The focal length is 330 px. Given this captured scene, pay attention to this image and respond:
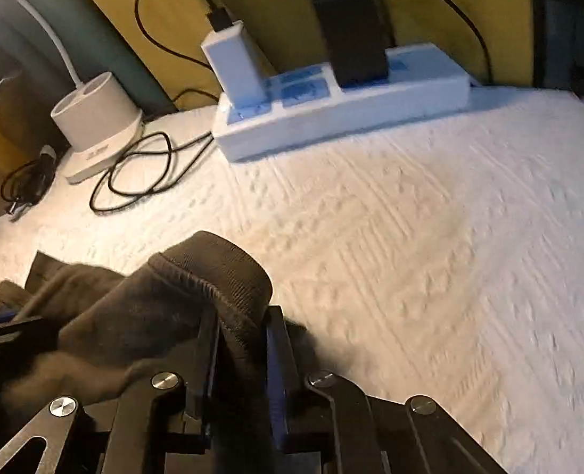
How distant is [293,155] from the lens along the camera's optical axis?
0.215 metres

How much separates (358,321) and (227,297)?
0.058m

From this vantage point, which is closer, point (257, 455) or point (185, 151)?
point (257, 455)

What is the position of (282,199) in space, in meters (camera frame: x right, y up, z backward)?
(-0.005, 0.022, -0.192)

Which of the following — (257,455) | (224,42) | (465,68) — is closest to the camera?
(257,455)

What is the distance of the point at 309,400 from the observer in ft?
0.253

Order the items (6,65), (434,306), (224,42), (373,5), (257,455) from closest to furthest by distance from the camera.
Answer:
(257,455), (434,306), (373,5), (224,42), (6,65)

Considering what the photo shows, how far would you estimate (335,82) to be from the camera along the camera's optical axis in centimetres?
21.0

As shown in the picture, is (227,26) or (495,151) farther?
(227,26)

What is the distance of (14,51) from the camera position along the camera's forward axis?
23.0 cm

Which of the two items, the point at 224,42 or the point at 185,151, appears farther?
the point at 185,151

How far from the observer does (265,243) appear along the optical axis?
0.176m

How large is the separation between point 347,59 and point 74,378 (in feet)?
0.795

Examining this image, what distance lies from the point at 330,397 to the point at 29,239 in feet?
1.098

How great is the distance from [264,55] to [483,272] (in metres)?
0.219

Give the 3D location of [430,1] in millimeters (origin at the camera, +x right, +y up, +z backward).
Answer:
(103, 157, -167)

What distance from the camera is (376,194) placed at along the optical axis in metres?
0.174

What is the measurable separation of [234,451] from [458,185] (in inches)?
6.54

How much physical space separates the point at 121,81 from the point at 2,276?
0.247 m

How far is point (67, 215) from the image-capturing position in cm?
25.9

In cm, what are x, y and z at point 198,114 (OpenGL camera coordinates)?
(-9.0, 12.2, -29.8)

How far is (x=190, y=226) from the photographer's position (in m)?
0.200

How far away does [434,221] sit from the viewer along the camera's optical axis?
6.02 inches
